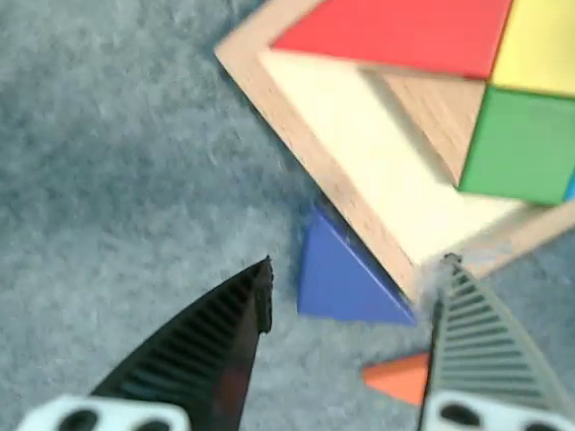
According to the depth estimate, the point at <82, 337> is 20 cm from the camera.
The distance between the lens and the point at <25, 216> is 18 cm.
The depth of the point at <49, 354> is 20 cm.
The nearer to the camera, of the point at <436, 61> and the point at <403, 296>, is the point at <436, 61>.
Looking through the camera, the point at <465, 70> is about 14 cm away.
